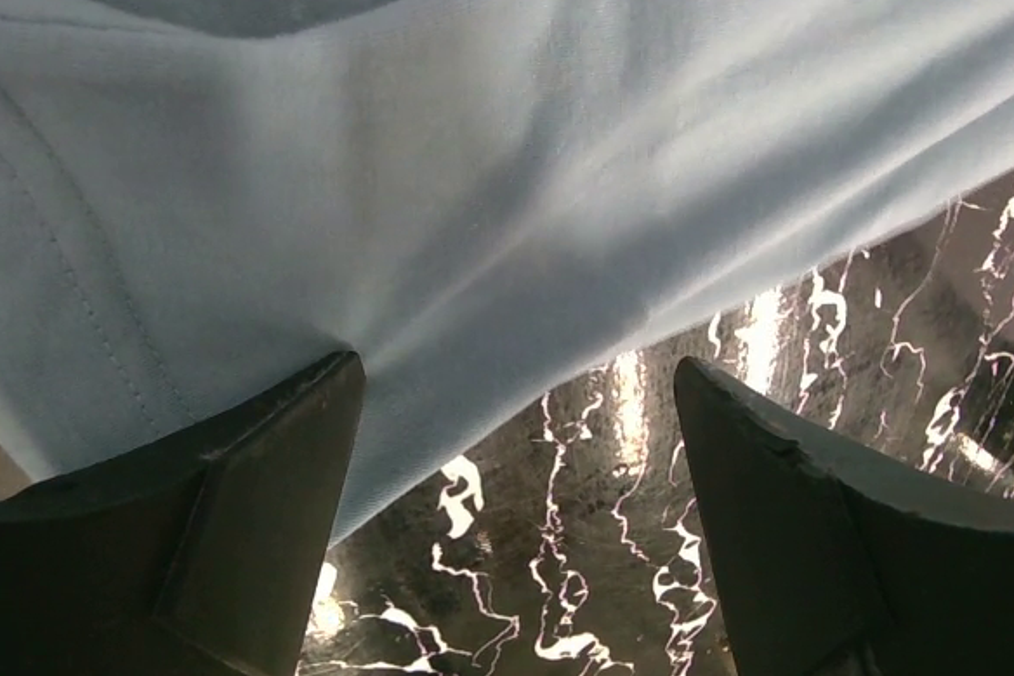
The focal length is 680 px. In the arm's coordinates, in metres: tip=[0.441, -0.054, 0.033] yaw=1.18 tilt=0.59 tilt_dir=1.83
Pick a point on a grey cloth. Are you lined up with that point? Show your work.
Grey cloth: pixel (462, 122)
Going straight down, the gripper lands at: (482, 337)
Error right in the image ~ -0.003 m
Error up in the image ~ 0.052 m
Image right, in the arm's axes = (cos(yaw), sin(yaw)) = (cos(1.18), sin(1.18)) = (0.381, 0.925)
Image up, in the arm's axes = (-sin(yaw), cos(yaw)) = (-0.925, 0.381)
Move = error right * image right + error up * image up = -0.003 * (0.381, 0.925) + 0.052 * (-0.925, 0.381) = (-0.049, 0.017) m
Target = tip + move = (0.441, -0.054) + (-0.049, 0.017) = (0.392, -0.037) m
Distance to move = sqrt((-0.049)**2 + 0.017**2) = 0.052 m
Lined up (within 0.02 m)? 0.052 >= 0.02, so no
